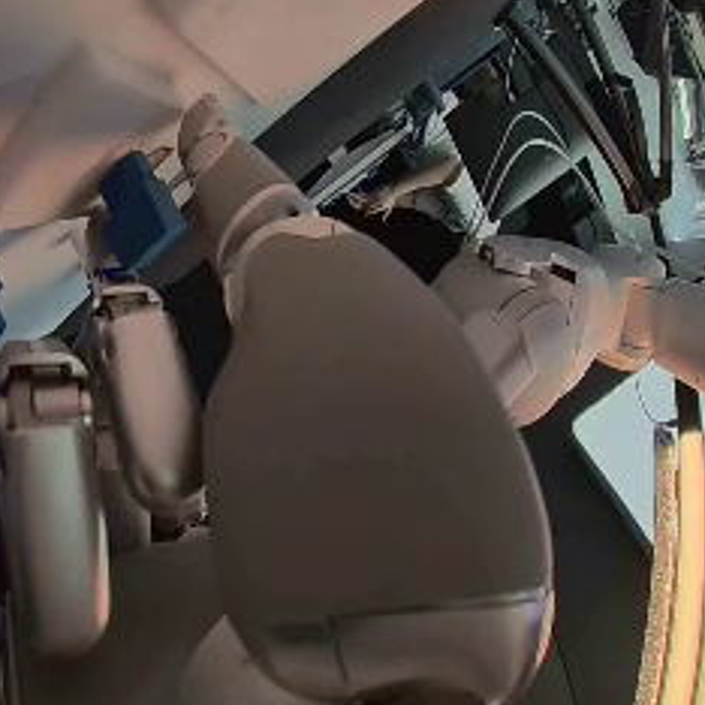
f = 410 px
closer one? the surface at [257, 97] / the surface at [269, 4] Answer: Pretty sure it's the surface at [269, 4].
Let me know whether the surface at [218, 1] is farther from the camera than 5.6 cm. Return a boolean. Answer: True
Tell me the distance between the camera and the surface at [13, 191]. Answer: That's 7.6 cm.
The surface at [122, 58] — depth? Answer: It's roughly 7.6 cm from the lens.
Looking at this photo, what's the depth of the surface at [507, 70]? Answer: Somewhere near 128.9 cm.
So how far away from us is the surface at [73, 278] in this picture? Answer: Close to 20.4 cm.
Taking depth into account, what's the distance between the surface at [73, 278] and the surface at [507, 70]? Answer: Straight line: 150.4 cm.
Could you work out the distance between the surface at [122, 58] and the surface at [269, 4]? Answer: Just about 4.5 cm.
